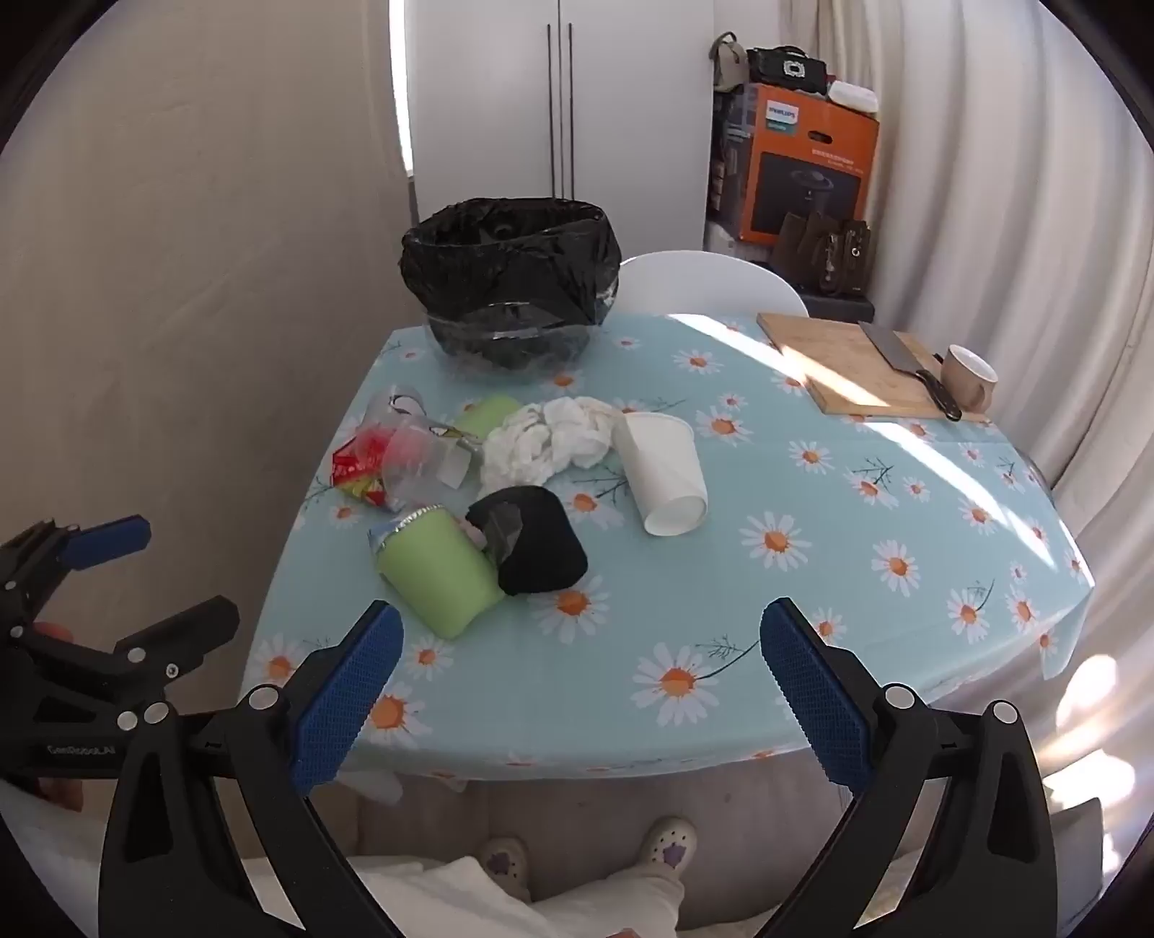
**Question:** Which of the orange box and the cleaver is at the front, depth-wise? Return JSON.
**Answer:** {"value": "cleaver"}

